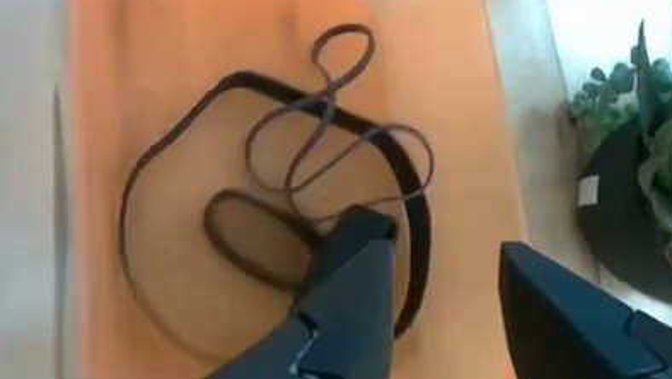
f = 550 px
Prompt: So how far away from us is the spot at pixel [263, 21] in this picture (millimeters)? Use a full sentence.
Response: Seen from the camera, the spot at pixel [263, 21] lies at a depth of 229 mm.

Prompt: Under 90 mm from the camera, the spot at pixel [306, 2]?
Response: nope

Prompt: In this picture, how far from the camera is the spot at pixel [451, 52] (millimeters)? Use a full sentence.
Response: The spot at pixel [451, 52] sits 203 mm from the camera.

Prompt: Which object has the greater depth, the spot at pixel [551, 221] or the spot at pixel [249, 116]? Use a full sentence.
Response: Checking the spot at pixel [551, 221] against the spot at pixel [249, 116], the farther from the camera turns out to be the spot at pixel [551, 221].

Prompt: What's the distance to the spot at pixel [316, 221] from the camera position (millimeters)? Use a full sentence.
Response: The distance from the camera to the spot at pixel [316, 221] is 214 mm.

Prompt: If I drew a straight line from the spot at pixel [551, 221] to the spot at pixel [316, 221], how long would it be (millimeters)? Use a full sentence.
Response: A straight line from the spot at pixel [551, 221] to the spot at pixel [316, 221] would be 121 mm long.

